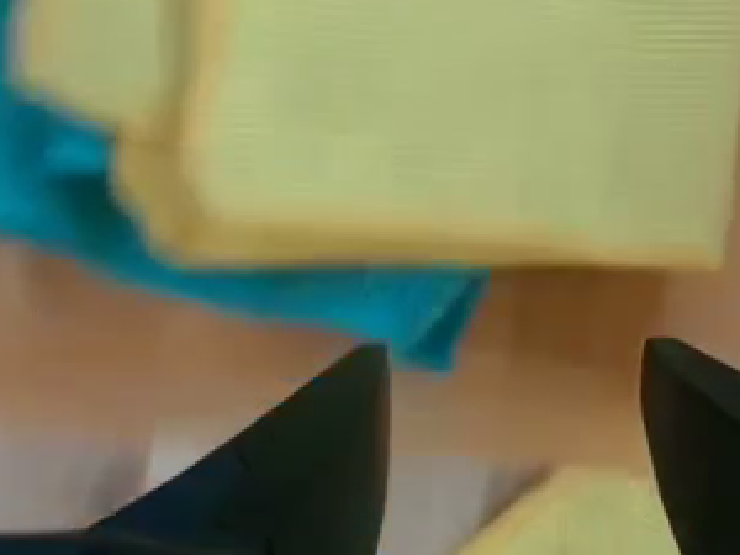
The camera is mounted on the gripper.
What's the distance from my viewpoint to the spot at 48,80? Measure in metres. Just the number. 0.17
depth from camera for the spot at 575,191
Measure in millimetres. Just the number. 173
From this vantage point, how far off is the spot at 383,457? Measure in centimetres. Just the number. 10
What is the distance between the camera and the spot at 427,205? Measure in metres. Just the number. 0.17
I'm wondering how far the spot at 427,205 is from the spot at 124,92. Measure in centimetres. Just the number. 7
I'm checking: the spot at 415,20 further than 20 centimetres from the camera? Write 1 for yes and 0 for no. 0
